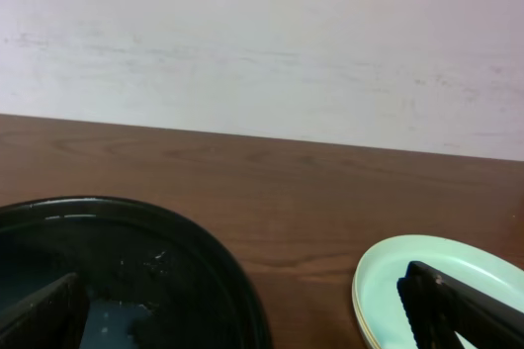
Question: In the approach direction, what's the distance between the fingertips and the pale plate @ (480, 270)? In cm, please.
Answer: 17.7 centimetres.

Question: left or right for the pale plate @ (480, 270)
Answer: Right.

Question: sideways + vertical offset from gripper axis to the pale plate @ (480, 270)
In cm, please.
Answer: 24.2 centimetres to the right; 14.4 centimetres down.

